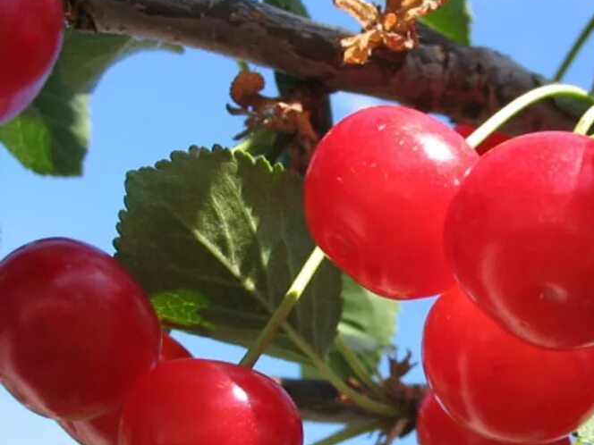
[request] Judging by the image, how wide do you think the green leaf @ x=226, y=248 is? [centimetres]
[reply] 2.1 centimetres
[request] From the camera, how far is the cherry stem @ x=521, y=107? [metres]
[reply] 0.164 metres
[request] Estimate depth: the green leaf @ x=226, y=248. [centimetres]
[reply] 18.3 centimetres
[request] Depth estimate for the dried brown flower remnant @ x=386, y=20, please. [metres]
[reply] 0.186 metres
